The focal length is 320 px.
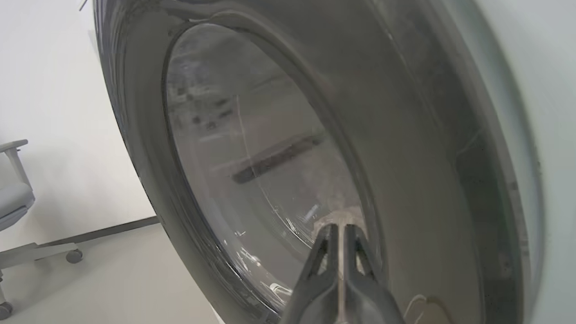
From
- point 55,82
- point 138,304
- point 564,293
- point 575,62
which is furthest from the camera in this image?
point 55,82

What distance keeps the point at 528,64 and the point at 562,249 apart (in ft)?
0.262

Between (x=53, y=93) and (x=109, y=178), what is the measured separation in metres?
0.419

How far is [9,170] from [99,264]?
0.590m

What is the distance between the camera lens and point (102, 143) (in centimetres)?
154.9

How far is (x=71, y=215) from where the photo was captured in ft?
5.442

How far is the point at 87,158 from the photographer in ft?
5.158

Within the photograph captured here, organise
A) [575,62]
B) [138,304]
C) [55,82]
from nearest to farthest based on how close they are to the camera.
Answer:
[575,62], [138,304], [55,82]

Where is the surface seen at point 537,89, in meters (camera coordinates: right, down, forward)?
(0.095, -0.028, 0.109)

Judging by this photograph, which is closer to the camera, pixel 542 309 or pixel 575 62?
pixel 575 62

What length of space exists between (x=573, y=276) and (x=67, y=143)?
180.8 centimetres

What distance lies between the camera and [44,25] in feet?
4.546

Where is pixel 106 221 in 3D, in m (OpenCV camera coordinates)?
(-0.890, 0.298, 1.676)

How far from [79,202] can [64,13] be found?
832 millimetres

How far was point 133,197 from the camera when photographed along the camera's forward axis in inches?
64.69

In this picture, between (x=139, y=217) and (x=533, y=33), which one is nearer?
(x=533, y=33)

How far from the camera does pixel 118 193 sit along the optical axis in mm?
1633

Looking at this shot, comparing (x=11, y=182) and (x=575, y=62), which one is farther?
(x=11, y=182)

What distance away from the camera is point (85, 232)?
1.690 m

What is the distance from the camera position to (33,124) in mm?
1515

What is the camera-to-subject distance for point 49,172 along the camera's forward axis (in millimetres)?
1588

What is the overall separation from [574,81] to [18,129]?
75.26 inches

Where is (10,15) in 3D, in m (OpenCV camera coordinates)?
(-1.081, -0.574, 1.375)
